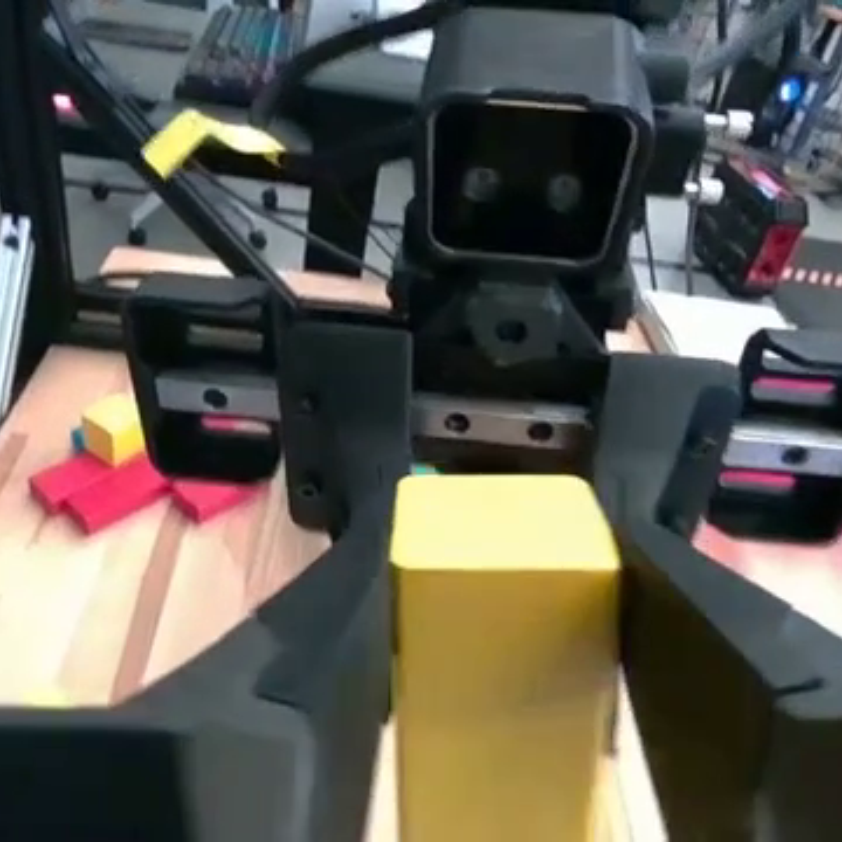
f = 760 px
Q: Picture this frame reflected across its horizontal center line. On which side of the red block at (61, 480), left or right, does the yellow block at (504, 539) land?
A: Right
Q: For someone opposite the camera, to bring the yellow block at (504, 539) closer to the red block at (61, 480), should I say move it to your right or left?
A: Right
